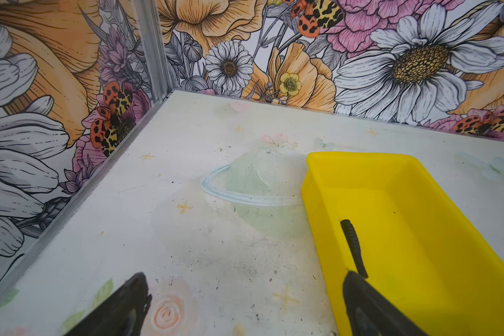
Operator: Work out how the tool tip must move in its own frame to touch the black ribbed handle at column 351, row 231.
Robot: 14.9 cm to the right, then 10.7 cm down, then 15.1 cm forward
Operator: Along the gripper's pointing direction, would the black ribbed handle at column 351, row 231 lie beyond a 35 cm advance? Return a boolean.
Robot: False
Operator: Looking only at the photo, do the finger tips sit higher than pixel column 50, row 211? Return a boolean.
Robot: False
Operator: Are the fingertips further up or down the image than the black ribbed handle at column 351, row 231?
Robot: Down
